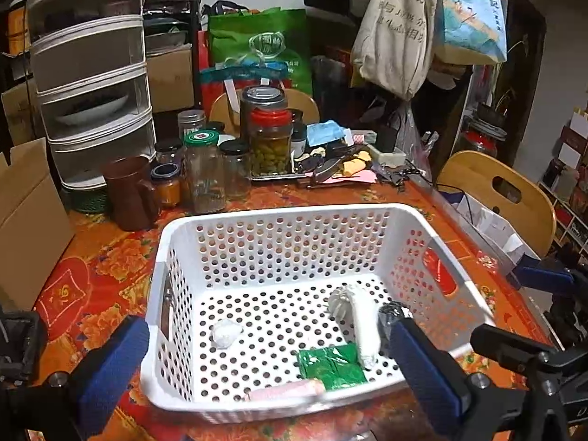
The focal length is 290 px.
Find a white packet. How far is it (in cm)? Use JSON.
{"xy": [358, 325], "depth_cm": 30.1}
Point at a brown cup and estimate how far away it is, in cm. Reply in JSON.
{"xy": [131, 195], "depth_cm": 44.3}
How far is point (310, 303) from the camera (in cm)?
36.7
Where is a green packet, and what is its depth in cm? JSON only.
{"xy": [331, 365], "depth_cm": 28.6}
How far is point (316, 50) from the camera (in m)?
1.051
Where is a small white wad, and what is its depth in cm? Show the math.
Pixel: (225, 334)
Edge pixels: (212, 327), (238, 340)
Span in pixels = √((238 - 212)² + (340 - 327)²) = 29 px
Physical span ≈ 3.3 cm
Depth = focal length × physical span / span in pixels = 290 × 3.3 / 29 = 33.0 cm
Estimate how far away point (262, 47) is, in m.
0.871
